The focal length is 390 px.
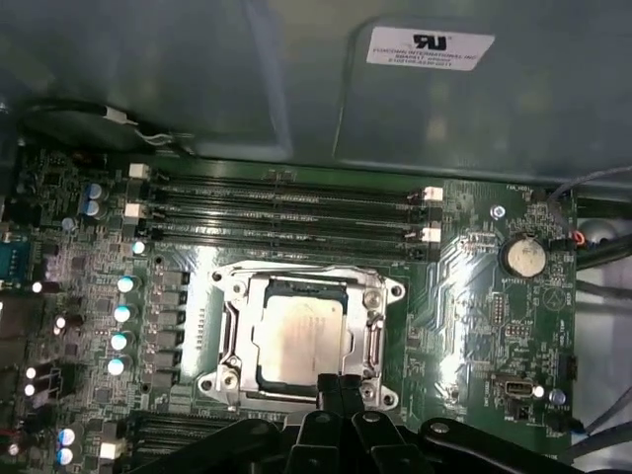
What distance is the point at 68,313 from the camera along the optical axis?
0.202m

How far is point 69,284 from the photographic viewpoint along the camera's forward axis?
8.05 inches

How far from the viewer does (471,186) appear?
0.211 meters

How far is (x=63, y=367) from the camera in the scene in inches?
7.89

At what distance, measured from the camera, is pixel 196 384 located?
201 millimetres

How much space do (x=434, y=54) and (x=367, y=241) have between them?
0.374 feet

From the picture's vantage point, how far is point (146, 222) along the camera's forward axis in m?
0.199

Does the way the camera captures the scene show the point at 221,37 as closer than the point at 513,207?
Yes

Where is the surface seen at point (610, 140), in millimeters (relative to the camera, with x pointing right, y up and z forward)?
(112, 38, 147)

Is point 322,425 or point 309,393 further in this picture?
point 309,393

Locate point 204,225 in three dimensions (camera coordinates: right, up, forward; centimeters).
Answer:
(-5.7, 0.8, 20.6)

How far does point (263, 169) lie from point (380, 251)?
7.6 centimetres

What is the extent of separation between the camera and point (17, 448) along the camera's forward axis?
187mm

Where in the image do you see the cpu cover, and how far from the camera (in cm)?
(235,331), 19.9 cm

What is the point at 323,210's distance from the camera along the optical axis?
0.207m

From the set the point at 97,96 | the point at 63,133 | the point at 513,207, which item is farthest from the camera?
the point at 513,207

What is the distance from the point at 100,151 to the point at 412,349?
0.198 m

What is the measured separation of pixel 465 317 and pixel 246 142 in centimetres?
14.5
